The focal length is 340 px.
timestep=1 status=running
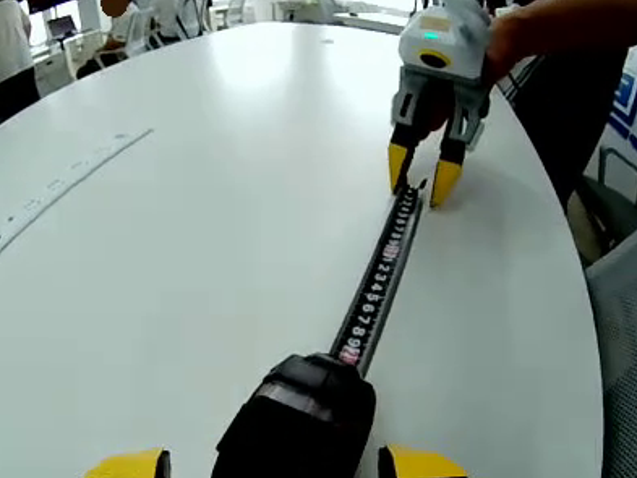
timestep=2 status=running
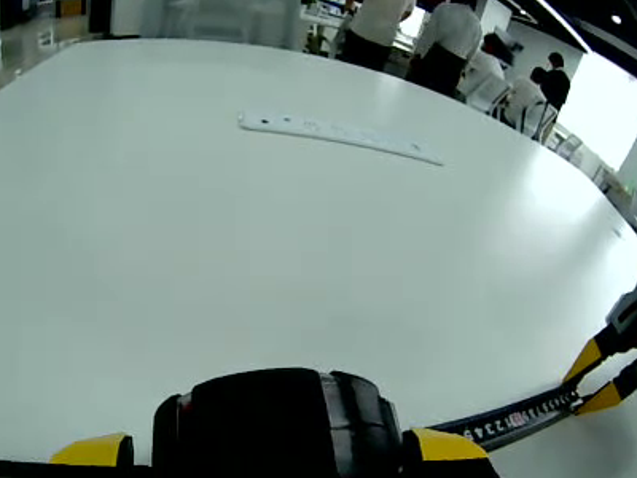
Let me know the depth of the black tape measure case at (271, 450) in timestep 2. About 0.066 m
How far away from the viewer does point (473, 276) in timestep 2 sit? About 0.291 m
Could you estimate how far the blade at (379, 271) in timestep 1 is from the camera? About 0.257 m
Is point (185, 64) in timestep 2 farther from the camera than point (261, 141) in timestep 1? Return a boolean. True
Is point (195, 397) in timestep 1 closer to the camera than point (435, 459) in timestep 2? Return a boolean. False
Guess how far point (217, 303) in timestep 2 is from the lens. About 0.191 m
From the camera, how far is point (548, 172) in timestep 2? About 0.804 m
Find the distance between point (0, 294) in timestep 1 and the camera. About 0.207 m
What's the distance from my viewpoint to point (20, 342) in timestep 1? About 0.178 m
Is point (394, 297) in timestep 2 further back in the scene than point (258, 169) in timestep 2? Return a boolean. False
